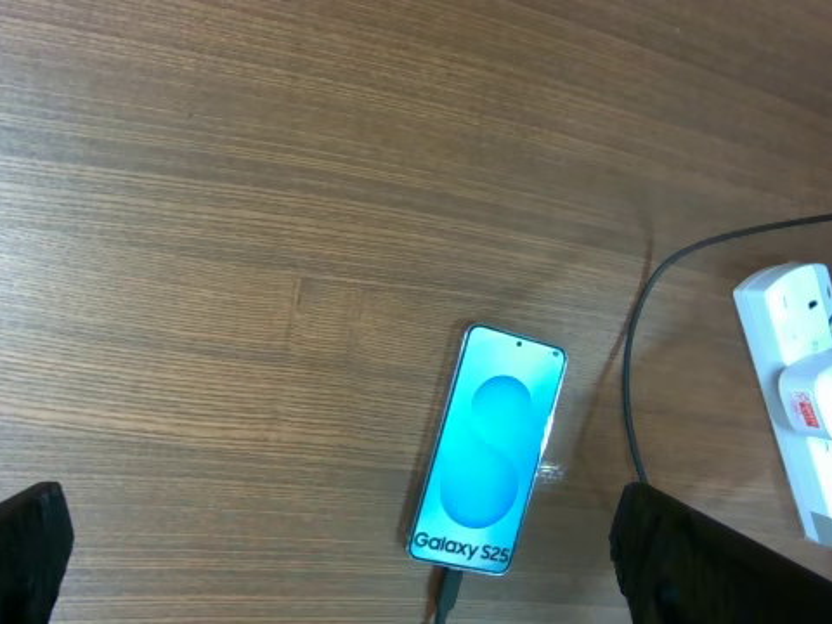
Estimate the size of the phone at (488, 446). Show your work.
True size ≈ 14.4 cm
Edges: (455, 568), (519, 337)
Size in pixels = √((519 - 455)² + (568 - 337)²) = 240 px
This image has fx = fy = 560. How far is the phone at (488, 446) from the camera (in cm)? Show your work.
Distance from the camera = focal length × true size / size in pixels = 560 × 14.4 / 240 = 33.6 cm
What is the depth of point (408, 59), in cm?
32.9
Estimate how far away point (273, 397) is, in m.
0.317
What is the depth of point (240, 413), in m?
0.314
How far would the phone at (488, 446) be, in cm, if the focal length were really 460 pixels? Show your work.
Distance from the camera = focal length × true size / size in pixels = 460 × 14.4 / 240 = 27.6 cm
